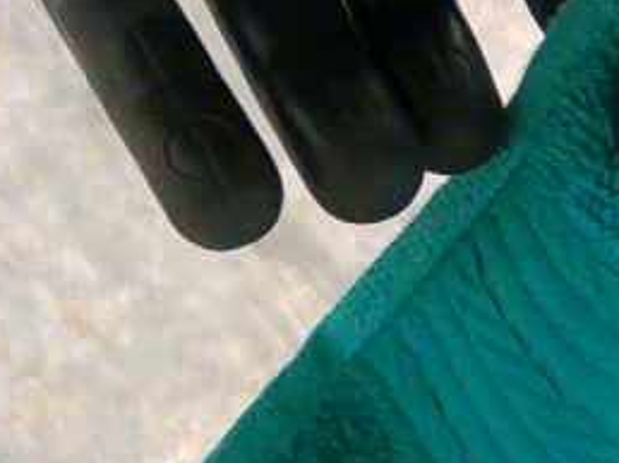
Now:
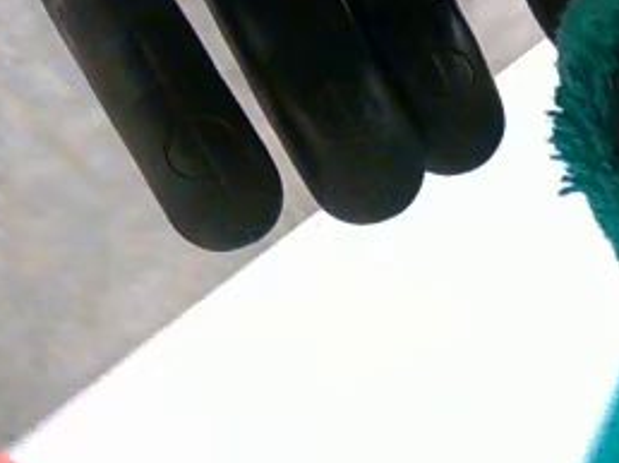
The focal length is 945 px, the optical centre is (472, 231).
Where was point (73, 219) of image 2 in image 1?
[104, 399]
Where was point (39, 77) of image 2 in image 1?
[69, 265]
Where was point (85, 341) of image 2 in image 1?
out of view
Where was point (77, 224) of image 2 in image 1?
[109, 403]
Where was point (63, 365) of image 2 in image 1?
out of view
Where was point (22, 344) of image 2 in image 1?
out of view
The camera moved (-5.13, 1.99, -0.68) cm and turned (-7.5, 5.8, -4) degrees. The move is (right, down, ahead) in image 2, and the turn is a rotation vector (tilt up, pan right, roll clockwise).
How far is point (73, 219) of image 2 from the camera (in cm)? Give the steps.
In image 1: (104, 399)
Lens distortion: small
With the camera's turn undone = (104, 399) rotated by (7.5, -5.8, 4) degrees = (-12, 248)
Disparity in x = -12 - 73 = -85 px
Pixels from centre = -12 - 472 = -484 px
Depth = (focal length * move right - pixels from centre * move ahead) / disparity = (945 * (-5.13) - (-484) * (-0.68)) / (-85) = (-4847.85 - 329.12) / (-85) = -5176.97 / (-85) = 60.9 cm
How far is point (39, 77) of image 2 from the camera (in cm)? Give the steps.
In image 1: (69, 265)
Lens distortion: small
With the camera's turn undone = (69, 265) rotated by (7.5, -5.8, 4) degrees = (-50, 106)
Disparity in x = -50 - 39 = -89 px
Pixels from centre = -50 - 472 = -522 px
Depth = (focal length * move right - pixels from centre * move ahead) / disparity = (945 * (-5.13) - (-522) * (-0.68)) / (-89) = (-4847.85 - 354.96) / (-89) = -5202.81 / (-89) = 58.5 cm
